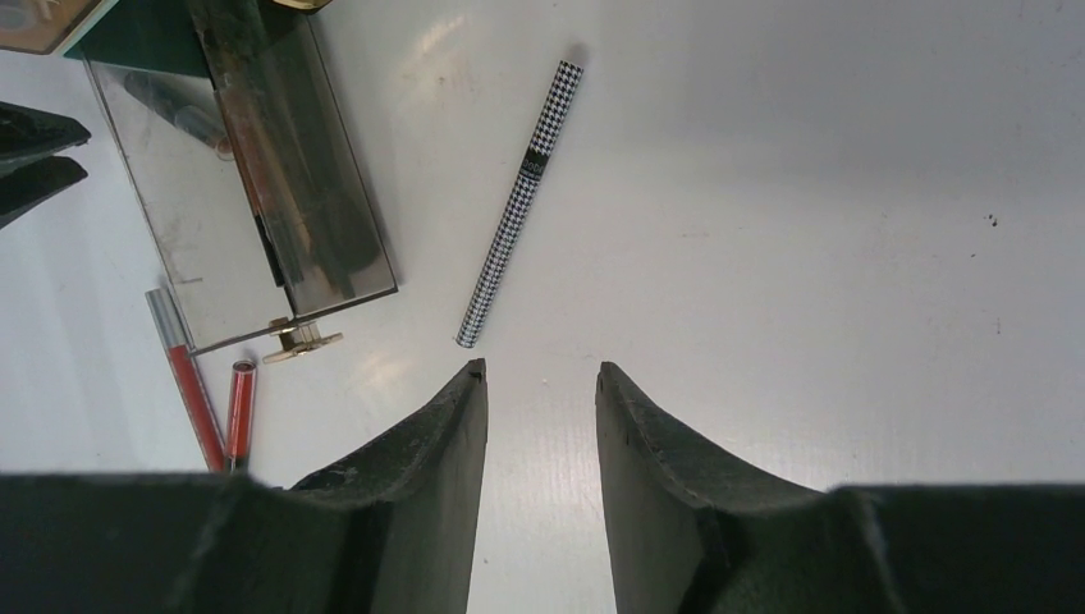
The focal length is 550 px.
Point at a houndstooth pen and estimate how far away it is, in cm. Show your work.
Location: (518, 205)
Edges: (466, 346), (572, 64)
Size in pixels = sqrt((572 - 466)^2 + (346 - 64)^2) = 301 px
Real size ≈ 12.9 cm
Depth = focal length * real size / size in pixels = 550 * 12.9 / 301 = 23.6 cm
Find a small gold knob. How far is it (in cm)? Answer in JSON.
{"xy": [301, 339], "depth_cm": 25.2}
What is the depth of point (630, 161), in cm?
21.0
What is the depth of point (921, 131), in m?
0.168
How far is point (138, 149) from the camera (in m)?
0.250
